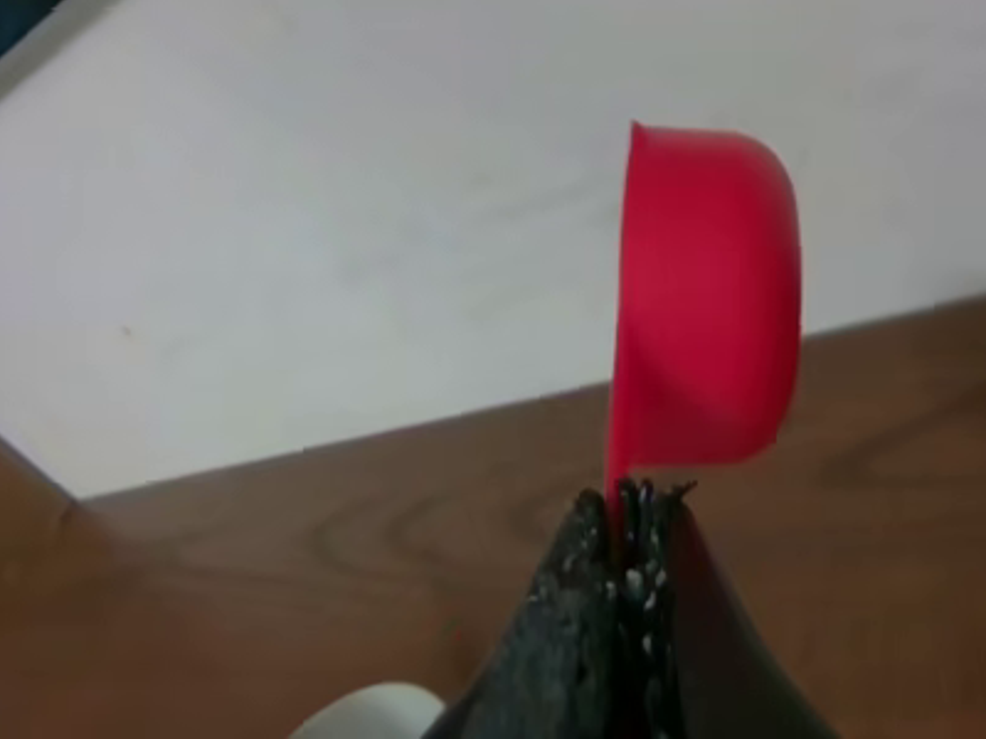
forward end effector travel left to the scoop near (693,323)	1.6 centimeters
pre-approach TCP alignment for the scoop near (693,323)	Right by 1.0 centimeters, up by 2.7 centimeters
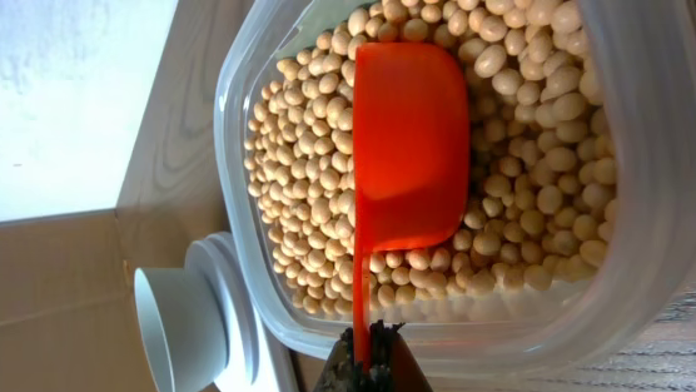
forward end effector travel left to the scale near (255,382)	18.0 centimeters
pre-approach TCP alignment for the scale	Left by 8.7 centimeters, down by 19.0 centimeters
